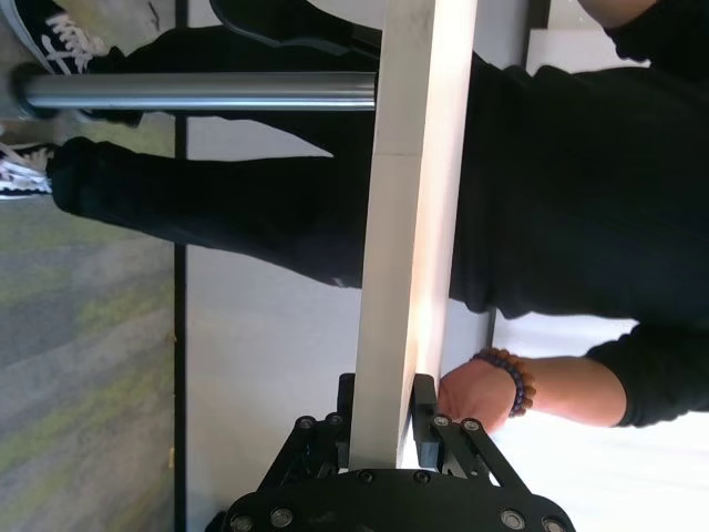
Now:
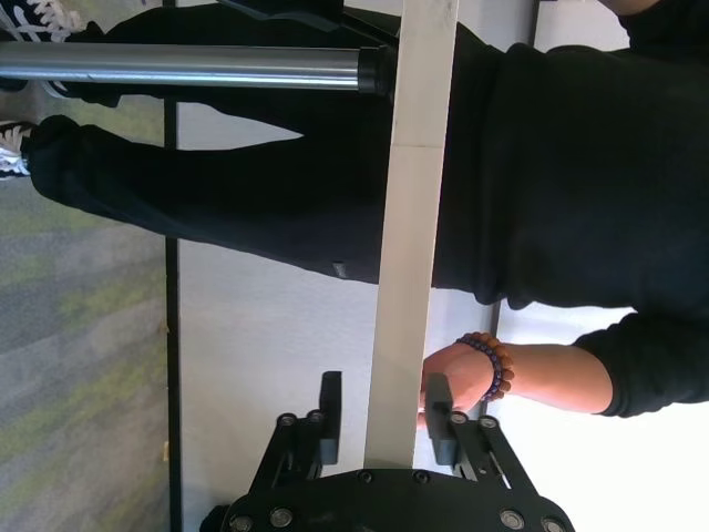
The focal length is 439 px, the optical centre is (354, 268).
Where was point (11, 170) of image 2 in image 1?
[37, 188]
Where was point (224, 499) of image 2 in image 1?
[227, 504]
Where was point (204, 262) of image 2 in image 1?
[210, 275]
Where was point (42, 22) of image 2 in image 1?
[67, 48]
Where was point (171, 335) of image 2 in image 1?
[178, 344]
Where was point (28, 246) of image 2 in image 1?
[48, 259]
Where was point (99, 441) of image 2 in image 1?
[108, 446]
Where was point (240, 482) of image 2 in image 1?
[243, 487]
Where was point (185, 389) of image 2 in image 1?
[191, 397]
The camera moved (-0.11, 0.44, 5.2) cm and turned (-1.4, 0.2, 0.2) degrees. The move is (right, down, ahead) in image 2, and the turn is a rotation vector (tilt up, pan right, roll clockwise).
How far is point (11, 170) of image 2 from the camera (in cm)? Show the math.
Same point in image 1: (37, 188)
Lens distortion: small
Without the rotation = (37, 188) rotated by (1.4, -0.2, -0.2) degrees = (33, 178)
Parallax in x = 33 - 11 = 22 px
Pixels from centre = 33 - 354 = -321 px
Depth = (focal length × move right - pixels from centre × move ahead) / parallax = (439 × (-0.11) - (-321) × 5.2) / 22 = (-48.29 - (-1669.2)) / 22 = 1620.91 / 22 = 73.7 cm
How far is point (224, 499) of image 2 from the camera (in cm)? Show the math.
Same point in image 1: (227, 504)
Lens distortion: small
Without the rotation = (227, 504) rotated by (1.4, -0.2, -0.2) degrees = (228, 491)
Parallax in y = 491 - 499 = -8 px, too small to triangulate
Depth ≈ 146.4 cm
